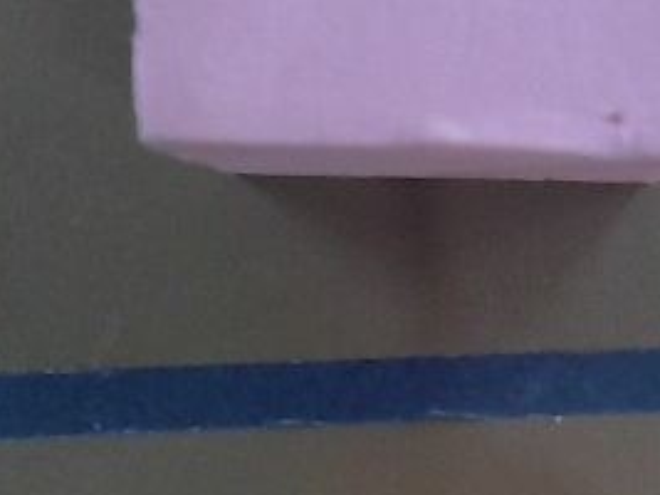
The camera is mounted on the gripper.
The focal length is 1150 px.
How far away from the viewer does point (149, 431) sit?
17.4 centimeters from the camera.
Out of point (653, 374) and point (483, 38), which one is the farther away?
Point (653, 374), I'd say.
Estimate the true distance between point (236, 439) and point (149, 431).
They're about 1.3 centimeters apart.
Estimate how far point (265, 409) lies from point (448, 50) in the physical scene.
About 7.8 centimeters, straight-line.
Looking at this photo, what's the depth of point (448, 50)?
It's roughly 11.1 centimeters from the lens.
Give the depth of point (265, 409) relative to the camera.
I'd estimate 17.2 centimeters.
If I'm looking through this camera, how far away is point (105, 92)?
Point (105, 92) sits about 17.4 centimeters away.
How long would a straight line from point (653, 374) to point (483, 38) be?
About 7.8 centimeters.
